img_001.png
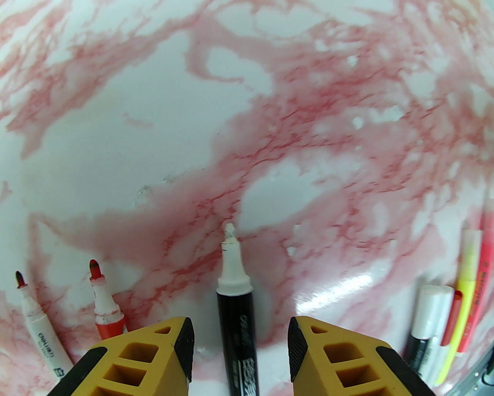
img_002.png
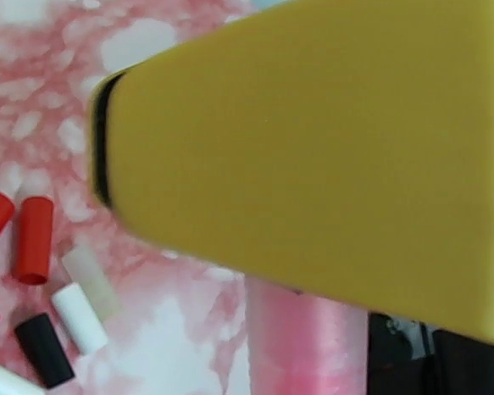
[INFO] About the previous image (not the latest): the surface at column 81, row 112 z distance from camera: 4 in.
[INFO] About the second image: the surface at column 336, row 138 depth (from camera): 2 in.
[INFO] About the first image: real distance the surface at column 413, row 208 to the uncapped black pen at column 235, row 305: 4 in.
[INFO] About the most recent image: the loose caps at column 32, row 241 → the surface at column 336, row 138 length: 9 in.
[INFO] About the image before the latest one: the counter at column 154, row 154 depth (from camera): 4 in.
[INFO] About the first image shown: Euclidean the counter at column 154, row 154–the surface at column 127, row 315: 3 in.
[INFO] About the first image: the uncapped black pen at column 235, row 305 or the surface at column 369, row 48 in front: The uncapped black pen at column 235, row 305.
